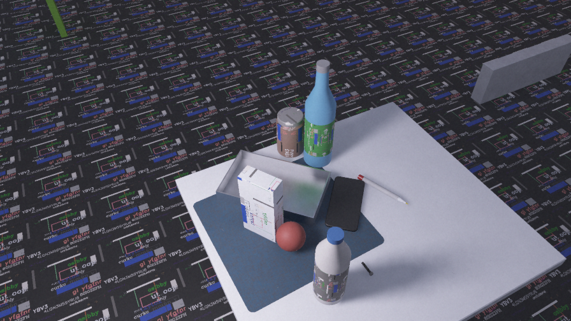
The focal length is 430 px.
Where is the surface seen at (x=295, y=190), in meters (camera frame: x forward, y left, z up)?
(1.101, -0.025, -0.075)

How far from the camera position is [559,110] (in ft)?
7.372

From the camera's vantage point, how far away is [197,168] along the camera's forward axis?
1989 mm

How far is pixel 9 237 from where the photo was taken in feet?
5.698

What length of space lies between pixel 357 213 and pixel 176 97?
1.593 m

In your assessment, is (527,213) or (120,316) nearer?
(120,316)

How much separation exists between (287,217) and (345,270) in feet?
0.860

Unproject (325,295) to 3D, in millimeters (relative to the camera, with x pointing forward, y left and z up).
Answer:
(862, -81, -268)

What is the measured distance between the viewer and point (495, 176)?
1.936m

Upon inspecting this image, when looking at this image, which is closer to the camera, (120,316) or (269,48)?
(120,316)

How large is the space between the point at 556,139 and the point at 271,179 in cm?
181.2

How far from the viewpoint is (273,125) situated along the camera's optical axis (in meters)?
2.192

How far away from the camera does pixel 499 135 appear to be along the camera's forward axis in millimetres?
2118

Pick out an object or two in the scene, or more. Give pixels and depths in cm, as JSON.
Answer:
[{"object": "ball", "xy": [290, 236], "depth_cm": 93.4}, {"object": "box", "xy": [261, 202], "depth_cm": 91.2}, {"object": "bottle", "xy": [319, 120], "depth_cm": 103.9}, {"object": "phone", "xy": [345, 204], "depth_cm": 106.1}]

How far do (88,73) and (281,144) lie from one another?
184.4cm

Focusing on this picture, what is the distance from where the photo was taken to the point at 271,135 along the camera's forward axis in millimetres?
2139

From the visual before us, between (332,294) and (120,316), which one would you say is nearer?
(332,294)

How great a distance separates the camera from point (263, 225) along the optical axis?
973mm
